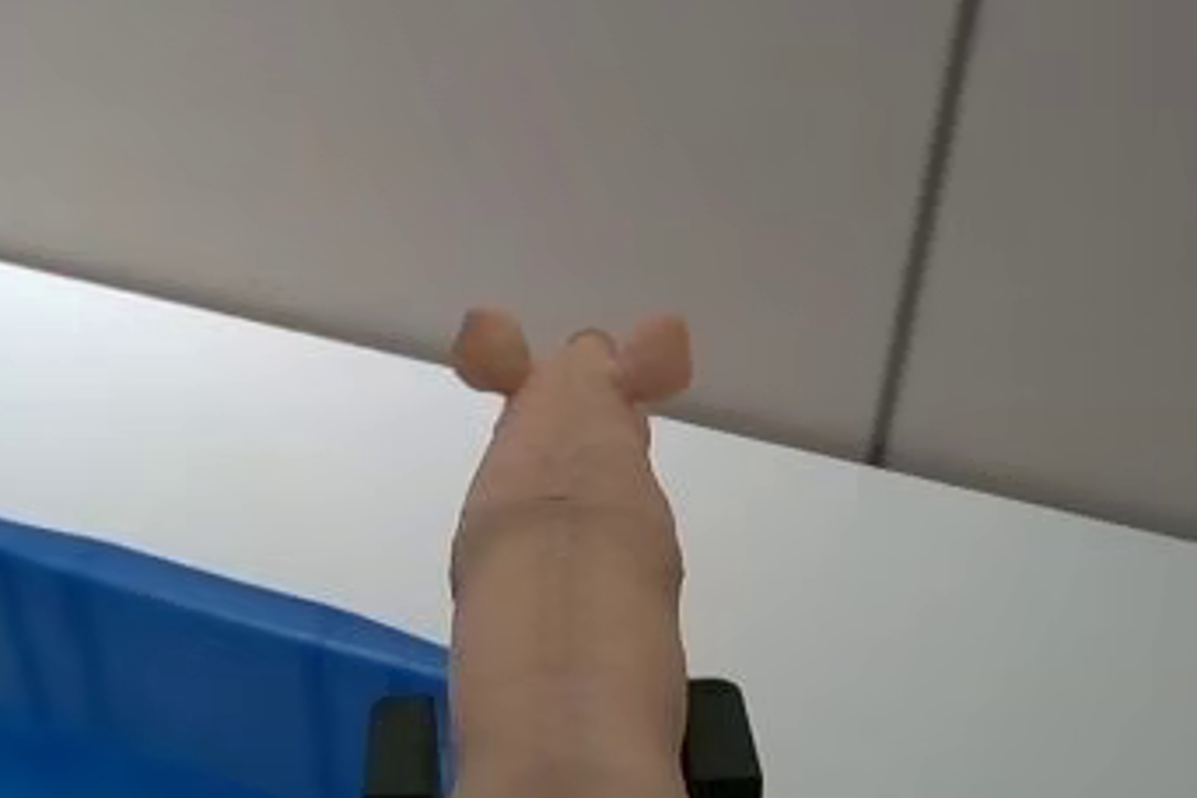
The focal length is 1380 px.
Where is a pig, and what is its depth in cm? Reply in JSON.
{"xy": [565, 603], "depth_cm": 16.1}
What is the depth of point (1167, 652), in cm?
45.1
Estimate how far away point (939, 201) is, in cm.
47.8
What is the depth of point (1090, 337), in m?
0.482
